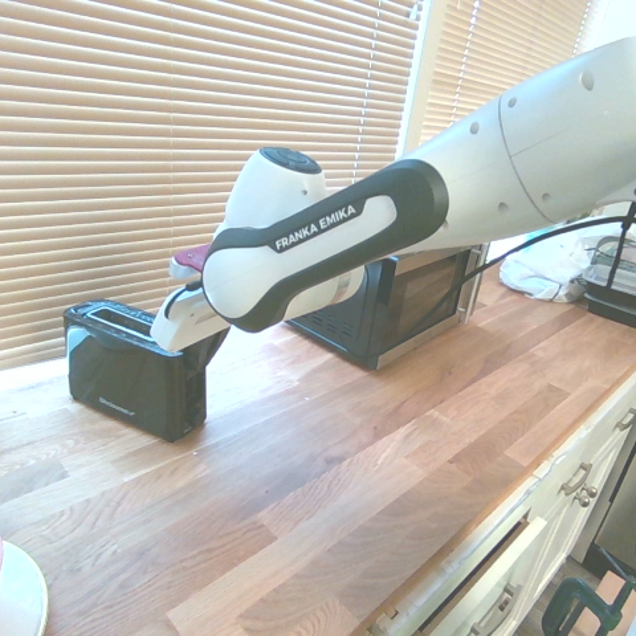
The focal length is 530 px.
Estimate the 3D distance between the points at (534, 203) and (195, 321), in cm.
40.0
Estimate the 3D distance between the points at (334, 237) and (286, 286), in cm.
6.4
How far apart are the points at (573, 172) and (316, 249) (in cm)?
19.9
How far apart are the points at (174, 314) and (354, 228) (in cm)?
27.8
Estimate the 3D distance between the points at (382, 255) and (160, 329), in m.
0.31
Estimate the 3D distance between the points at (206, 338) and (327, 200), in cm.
34.4
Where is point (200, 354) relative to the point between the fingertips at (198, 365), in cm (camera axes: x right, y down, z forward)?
1.4, -1.7, -3.4
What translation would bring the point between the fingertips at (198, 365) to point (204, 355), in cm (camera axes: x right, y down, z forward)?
1.9, -1.5, -3.3
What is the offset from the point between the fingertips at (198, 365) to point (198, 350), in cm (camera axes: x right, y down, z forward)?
1.1, -2.3, -3.4
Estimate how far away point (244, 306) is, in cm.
47.0
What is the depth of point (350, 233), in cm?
41.2
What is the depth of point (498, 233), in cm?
41.3
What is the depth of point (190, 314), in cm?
58.8
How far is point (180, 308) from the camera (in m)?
0.58
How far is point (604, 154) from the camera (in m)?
0.34
